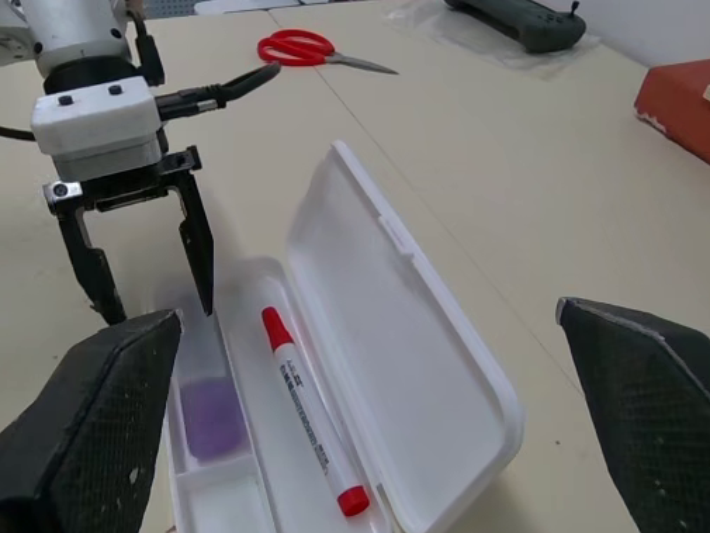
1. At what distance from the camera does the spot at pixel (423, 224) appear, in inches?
approximately 16.6 in
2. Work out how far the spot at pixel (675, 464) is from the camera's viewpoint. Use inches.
approximately 2.8 in
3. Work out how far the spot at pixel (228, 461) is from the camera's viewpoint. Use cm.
approximately 25.8 cm
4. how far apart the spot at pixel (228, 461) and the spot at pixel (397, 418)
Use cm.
approximately 8.2 cm
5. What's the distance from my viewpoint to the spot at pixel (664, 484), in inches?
approximately 2.9 in
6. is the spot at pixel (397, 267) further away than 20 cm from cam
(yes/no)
yes
